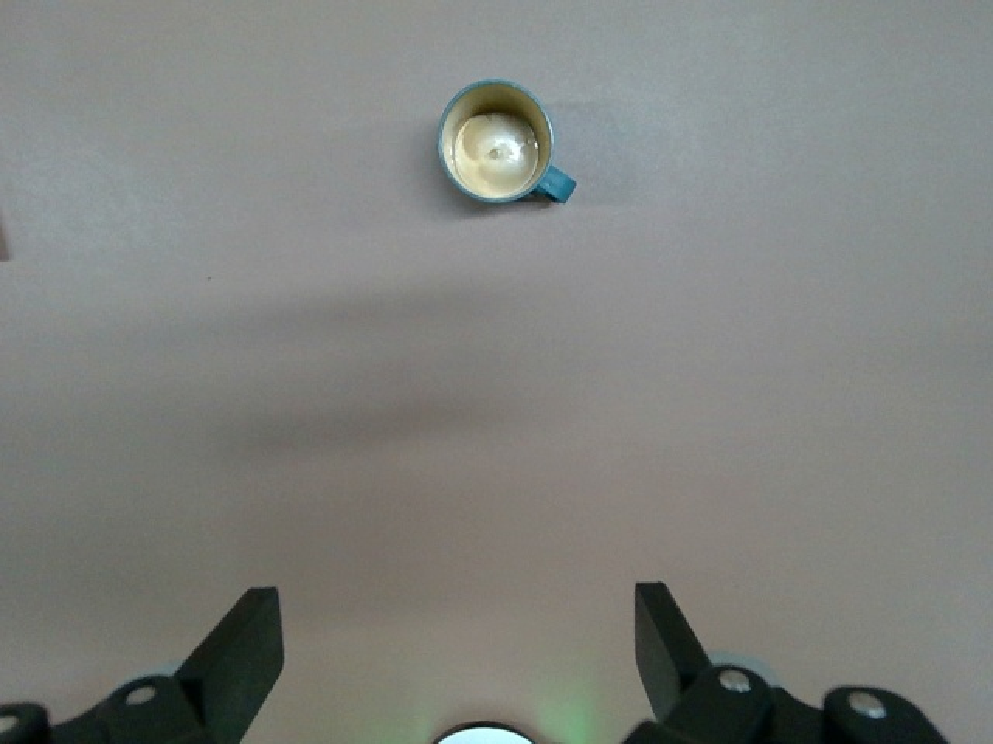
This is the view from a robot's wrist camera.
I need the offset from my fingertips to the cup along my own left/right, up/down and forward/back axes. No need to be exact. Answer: Right: 0 in, up: 9 in, forward: 14 in.
